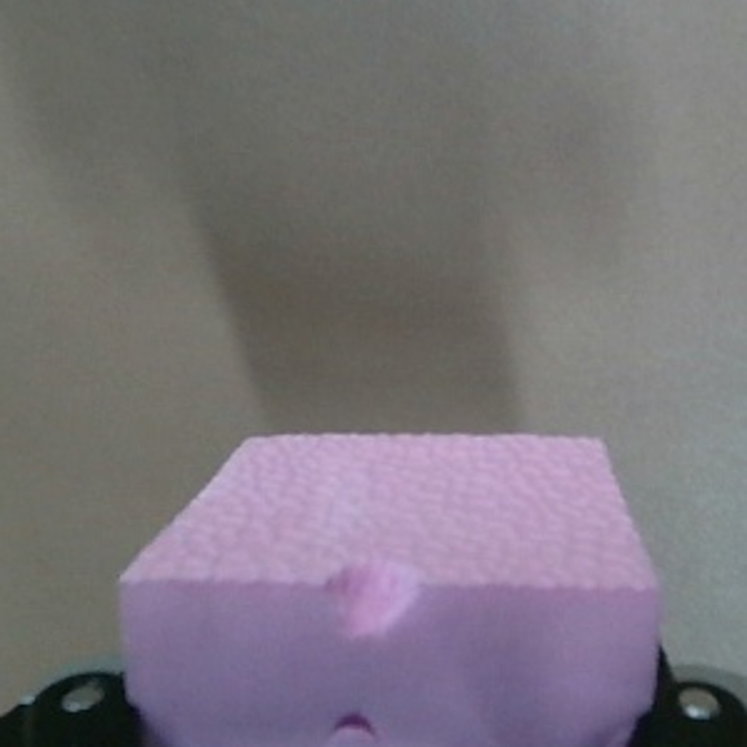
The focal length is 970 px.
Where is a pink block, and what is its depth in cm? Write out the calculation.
Location: (395, 633)
Edge pixels: (126, 649), (655, 649)
Apparent size = 655 - 126 = 529 px
True size ≈ 5.7 cm
Depth = focal length · true size / apparent size = 970 · 5.7 / 529 = 10.5 cm
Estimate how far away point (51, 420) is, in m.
0.253
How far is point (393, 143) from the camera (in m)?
0.233
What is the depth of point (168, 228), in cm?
24.2
